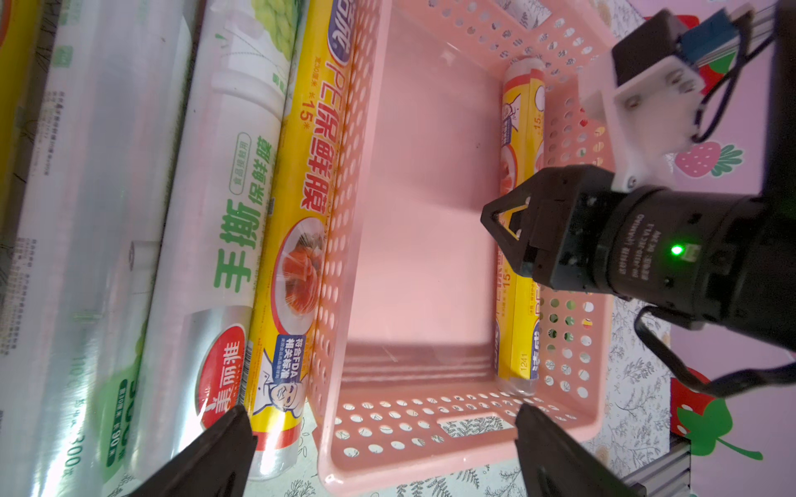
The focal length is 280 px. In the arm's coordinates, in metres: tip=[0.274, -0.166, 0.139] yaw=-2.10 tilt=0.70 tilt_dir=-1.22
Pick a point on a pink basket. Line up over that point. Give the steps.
Pink basket: at (404, 390)
Going straight down, the gripper lands at: (345, 370)
Gap right in the image ≈ 0.079 m
Gap up in the image ≈ -0.050 m
Image right, in the arm's axes = (cos(yaw), sin(yaw)) = (cos(-2.10), sin(-2.10)) = (-0.505, -0.863)
Image up, in the arm's axes = (-sin(yaw), cos(yaw)) = (0.863, -0.505)
Move = gap right × image right + gap up × image up = 0.079 × (-0.505, -0.863) + (-0.050) × (0.863, -0.505) = (-0.083, -0.043) m
Goal = tip + move = (0.274, -0.166) + (-0.083, -0.043) = (0.191, -0.209) m
Length of the move = √((-0.083)² + (-0.043)²) = 0.093 m
Lined up before moving (within 0.02 m)? 0.093 ≥ 0.02, so no
